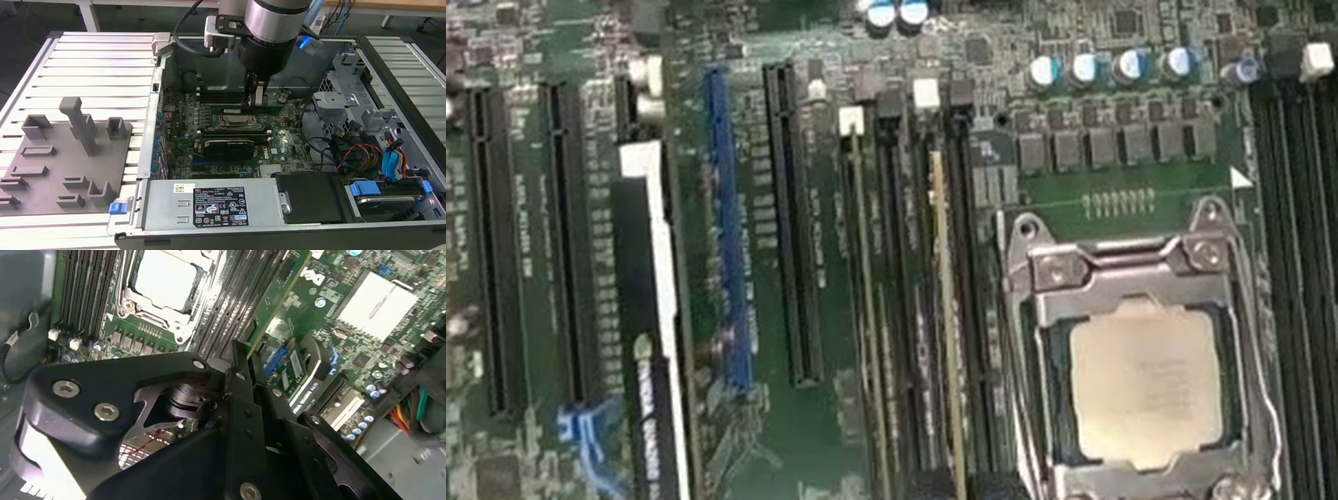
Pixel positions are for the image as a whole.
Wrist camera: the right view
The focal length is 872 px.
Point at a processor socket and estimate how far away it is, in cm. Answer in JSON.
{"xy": [1148, 380], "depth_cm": 24.8}
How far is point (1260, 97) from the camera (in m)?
0.26
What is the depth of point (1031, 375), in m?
0.25
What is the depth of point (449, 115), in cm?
23.3
